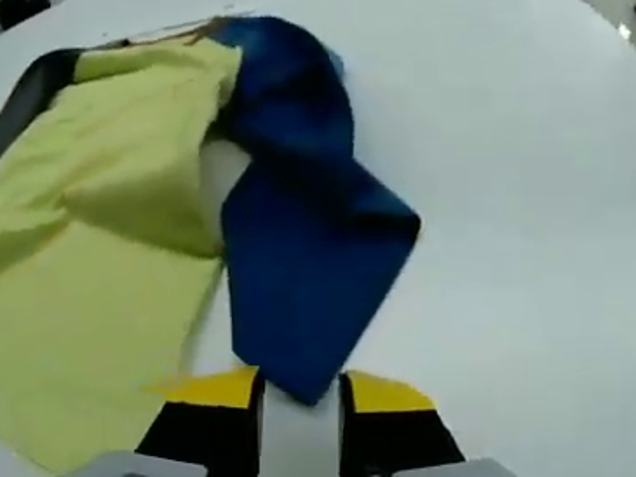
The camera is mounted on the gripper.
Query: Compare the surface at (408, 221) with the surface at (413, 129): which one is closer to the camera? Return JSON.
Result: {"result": "surface at (408, 221)"}
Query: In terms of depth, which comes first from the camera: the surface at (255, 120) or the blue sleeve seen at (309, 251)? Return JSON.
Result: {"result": "blue sleeve seen at (309, 251)"}
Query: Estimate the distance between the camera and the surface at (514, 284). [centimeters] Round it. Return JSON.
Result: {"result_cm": 14}
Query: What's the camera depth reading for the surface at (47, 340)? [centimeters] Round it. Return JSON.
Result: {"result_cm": 14}
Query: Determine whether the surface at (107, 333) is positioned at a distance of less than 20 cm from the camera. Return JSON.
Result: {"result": true}
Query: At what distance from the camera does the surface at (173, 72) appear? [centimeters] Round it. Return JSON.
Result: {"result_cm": 28}
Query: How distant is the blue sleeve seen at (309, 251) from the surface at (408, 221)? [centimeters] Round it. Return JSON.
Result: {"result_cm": 5}
